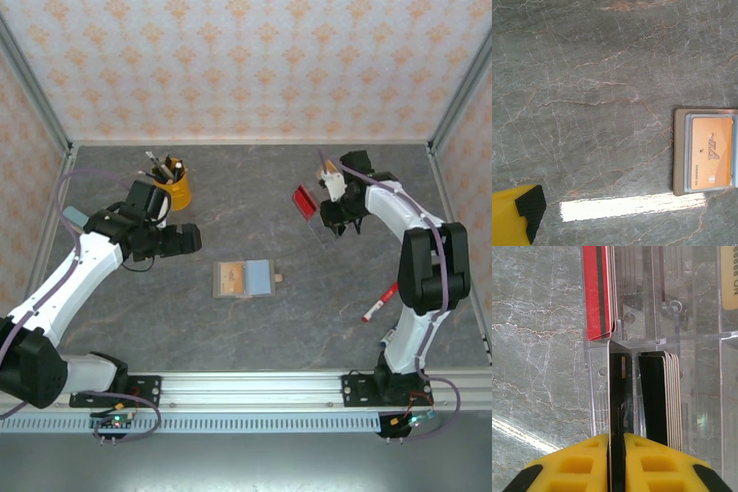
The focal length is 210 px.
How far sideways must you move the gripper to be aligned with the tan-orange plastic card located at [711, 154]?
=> 0.077 m to the right.
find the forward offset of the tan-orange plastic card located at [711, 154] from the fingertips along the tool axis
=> Approximately 0.144 m.
